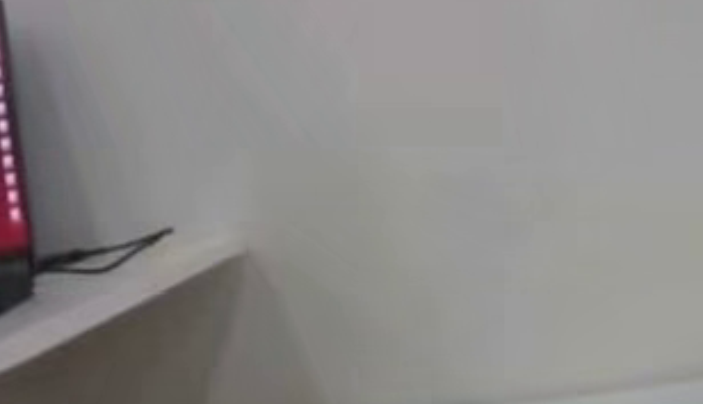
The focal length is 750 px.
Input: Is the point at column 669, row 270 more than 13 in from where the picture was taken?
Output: Yes
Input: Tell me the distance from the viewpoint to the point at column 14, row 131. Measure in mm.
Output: Approximately 772 mm
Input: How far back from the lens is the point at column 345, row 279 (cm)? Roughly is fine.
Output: Approximately 74 cm
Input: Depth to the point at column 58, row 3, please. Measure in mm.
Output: Approximately 799 mm
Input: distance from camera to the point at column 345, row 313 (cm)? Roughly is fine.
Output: Approximately 75 cm
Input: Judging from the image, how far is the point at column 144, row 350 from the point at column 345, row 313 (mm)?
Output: Approximately 220 mm
